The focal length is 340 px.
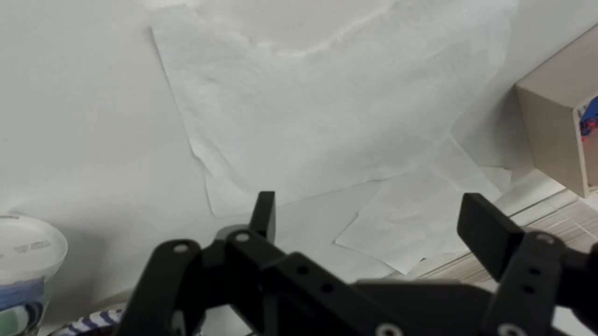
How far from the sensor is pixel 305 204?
0.333m

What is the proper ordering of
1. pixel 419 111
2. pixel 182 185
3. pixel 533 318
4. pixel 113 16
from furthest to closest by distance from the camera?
pixel 419 111
pixel 182 185
pixel 113 16
pixel 533 318

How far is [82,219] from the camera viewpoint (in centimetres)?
27.6

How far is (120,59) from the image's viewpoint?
0.222 metres

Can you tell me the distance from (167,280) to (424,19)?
25.9 centimetres

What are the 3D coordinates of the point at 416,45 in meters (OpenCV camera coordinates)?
(0.092, -0.099, 0.273)

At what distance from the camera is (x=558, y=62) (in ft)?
1.000

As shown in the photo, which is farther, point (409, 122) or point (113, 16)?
point (409, 122)

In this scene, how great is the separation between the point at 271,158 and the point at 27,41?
17.7 centimetres

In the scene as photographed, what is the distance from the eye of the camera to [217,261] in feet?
0.365

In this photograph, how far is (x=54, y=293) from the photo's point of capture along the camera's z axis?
0.308 m

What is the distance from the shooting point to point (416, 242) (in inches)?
16.25

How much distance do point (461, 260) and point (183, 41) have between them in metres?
0.426

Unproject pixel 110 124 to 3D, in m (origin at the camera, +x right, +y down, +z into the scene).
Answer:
(-0.135, -0.031, 0.242)

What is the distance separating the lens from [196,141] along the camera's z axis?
10.48 inches

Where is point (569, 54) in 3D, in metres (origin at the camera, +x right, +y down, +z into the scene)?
(0.237, -0.101, 0.302)

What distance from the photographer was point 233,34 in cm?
23.3

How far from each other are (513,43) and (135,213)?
352 mm

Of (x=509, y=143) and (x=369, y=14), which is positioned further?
(x=509, y=143)

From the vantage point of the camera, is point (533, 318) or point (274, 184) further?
point (274, 184)

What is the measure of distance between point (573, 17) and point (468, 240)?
0.273 meters

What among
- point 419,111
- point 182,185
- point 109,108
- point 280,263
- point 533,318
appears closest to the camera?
point 533,318

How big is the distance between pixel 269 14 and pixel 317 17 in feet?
0.113
